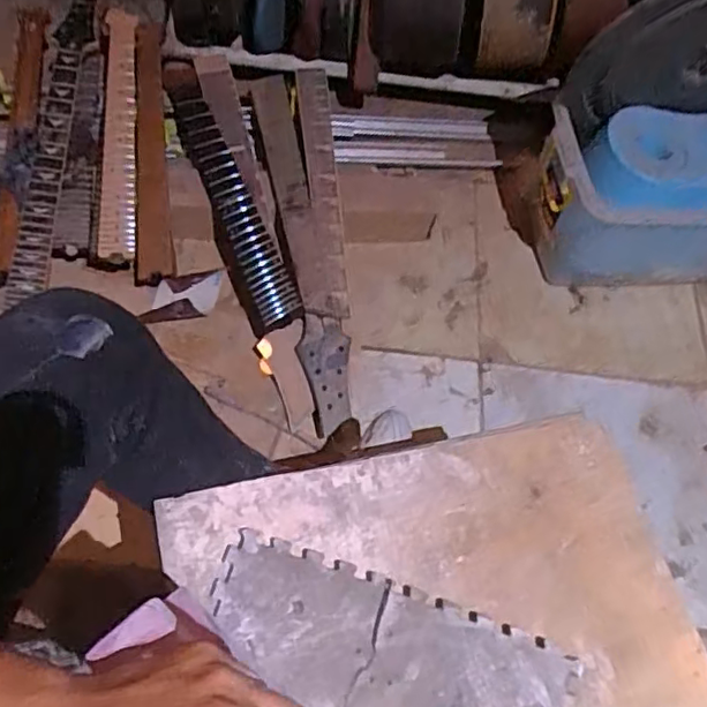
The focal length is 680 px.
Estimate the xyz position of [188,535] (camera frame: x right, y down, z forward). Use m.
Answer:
(-0.149, 0.163, 0.592)

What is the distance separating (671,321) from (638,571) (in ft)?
2.242

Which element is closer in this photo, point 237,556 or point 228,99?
point 237,556

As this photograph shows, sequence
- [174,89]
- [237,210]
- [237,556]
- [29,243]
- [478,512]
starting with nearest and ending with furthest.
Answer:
[237,556] → [478,512] → [29,243] → [237,210] → [174,89]

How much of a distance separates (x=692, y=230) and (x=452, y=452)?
713 mm

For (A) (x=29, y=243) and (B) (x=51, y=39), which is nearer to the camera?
(A) (x=29, y=243)

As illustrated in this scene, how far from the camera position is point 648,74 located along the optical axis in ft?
3.458

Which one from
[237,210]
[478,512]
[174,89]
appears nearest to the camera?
[478,512]

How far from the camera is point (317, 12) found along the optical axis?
1.276 metres

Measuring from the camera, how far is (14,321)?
472 millimetres

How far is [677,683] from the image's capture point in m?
0.598

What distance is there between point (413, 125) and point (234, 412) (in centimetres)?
67.0

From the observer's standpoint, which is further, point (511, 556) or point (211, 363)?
point (211, 363)

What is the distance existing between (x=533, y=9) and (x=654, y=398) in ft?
2.179

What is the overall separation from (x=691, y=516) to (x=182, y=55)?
1156 mm

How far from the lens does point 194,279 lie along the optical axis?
1102 mm

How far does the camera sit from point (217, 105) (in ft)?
4.024

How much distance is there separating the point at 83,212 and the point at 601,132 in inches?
32.99

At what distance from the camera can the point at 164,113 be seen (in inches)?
47.71

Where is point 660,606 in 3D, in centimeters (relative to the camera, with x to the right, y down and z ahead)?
(26.8, 22.5, 62.8)

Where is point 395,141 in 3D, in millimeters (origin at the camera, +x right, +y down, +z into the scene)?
(71, -396, 1310)

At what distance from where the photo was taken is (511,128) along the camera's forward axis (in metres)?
1.345

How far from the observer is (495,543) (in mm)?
628
